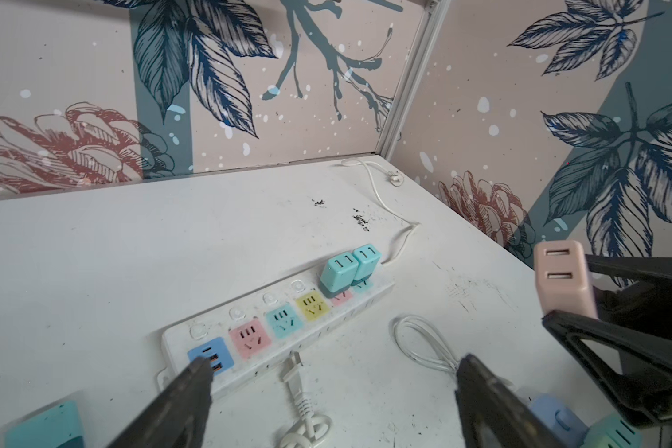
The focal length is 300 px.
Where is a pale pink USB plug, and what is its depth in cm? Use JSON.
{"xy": [563, 279], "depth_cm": 17.8}
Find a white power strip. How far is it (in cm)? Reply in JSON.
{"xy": [247, 333], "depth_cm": 32.2}
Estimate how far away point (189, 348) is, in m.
0.292
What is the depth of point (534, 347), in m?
0.460
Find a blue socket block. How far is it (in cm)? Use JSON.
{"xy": [215, 349], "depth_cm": 29.8}
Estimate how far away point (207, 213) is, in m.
0.495
